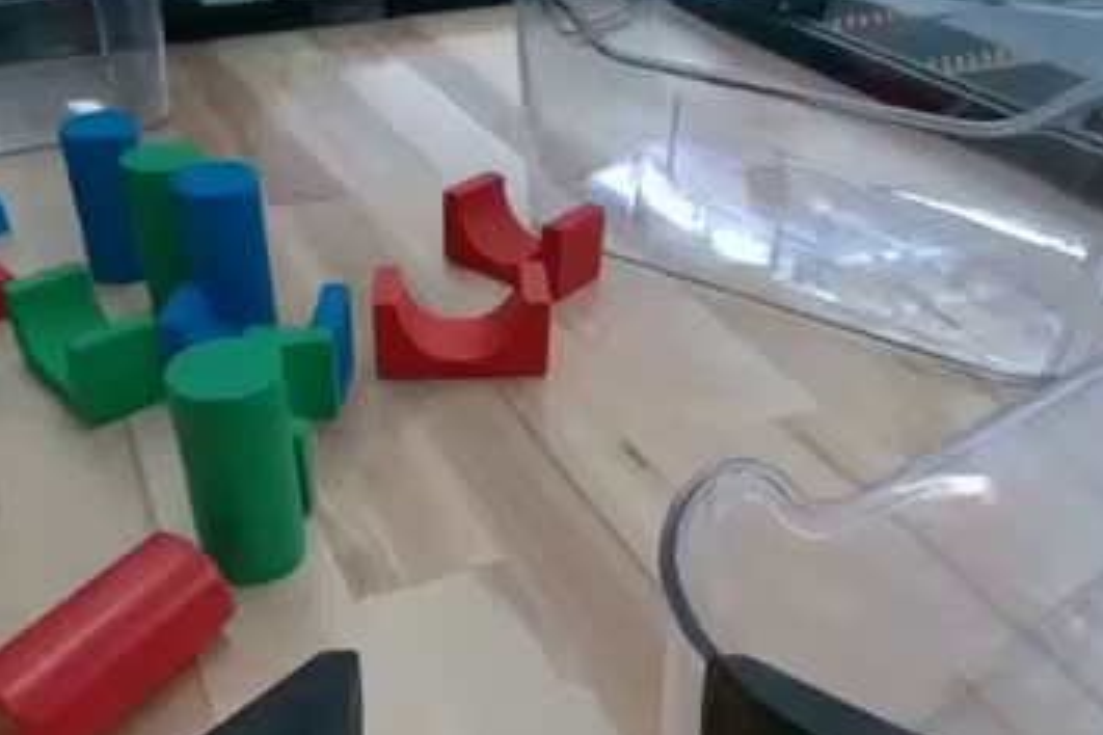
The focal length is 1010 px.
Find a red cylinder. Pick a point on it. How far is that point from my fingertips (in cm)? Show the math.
Where the fingertips would meet: pixel (566, 692), depth: about 10.9 cm
Red cylinder: pixel (95, 655), depth: about 22.8 cm
Forward = object depth - fingertip depth = 22.8 - 10.9 = 11.9 cm
Right of the fingertips: about -9.5 cm
Down from the fingertips: about 1.2 cm
Distance = sqrt(forward^2 + right^2 + down^2) = sqrt(11.9^2 + (-9.5)^2 + 1.2^2) = 15.3 cm
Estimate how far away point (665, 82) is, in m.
0.38
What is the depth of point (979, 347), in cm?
37.3
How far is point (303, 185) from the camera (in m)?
0.49
